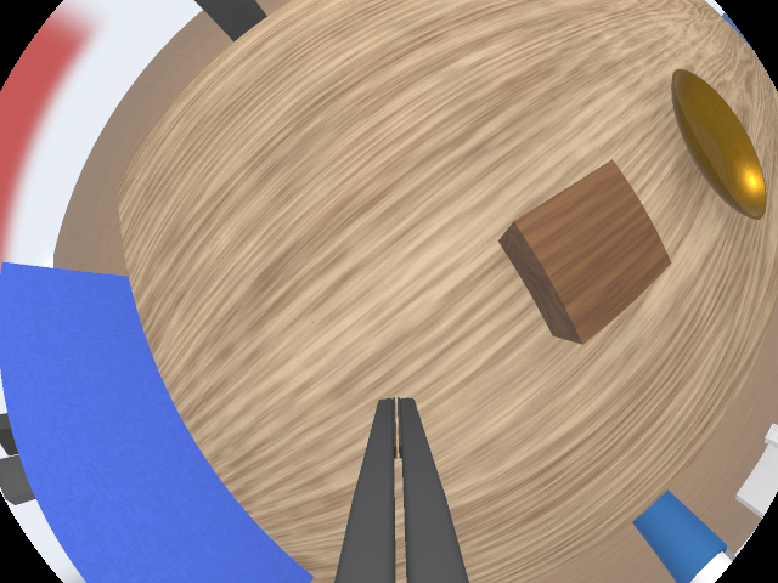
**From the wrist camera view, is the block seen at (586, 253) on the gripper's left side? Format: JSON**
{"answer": false}

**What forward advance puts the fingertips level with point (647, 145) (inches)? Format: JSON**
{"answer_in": 1.5}

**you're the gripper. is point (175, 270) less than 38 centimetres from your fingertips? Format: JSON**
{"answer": true}

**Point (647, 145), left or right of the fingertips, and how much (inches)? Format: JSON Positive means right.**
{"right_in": 7.1}

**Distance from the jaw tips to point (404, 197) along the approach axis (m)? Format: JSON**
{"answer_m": 0.053}

